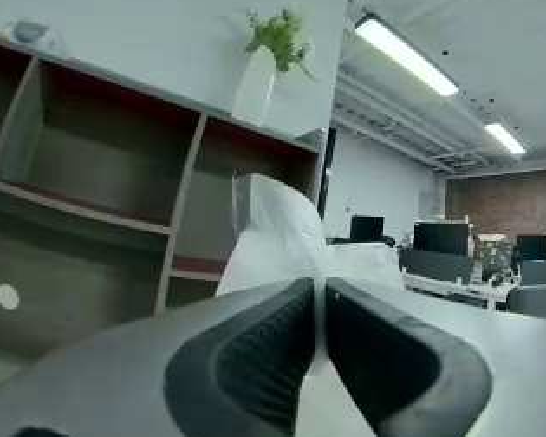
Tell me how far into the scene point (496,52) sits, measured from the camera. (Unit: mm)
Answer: Looks like 1504 mm.
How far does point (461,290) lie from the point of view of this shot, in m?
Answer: Roughly 1.830 m from the viewpoint.
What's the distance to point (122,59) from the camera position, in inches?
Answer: About 18.2 in.
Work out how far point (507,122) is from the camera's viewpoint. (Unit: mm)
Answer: Close to 2535 mm.
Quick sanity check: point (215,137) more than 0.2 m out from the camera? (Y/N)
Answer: Y.
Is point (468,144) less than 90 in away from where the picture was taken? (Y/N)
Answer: N.
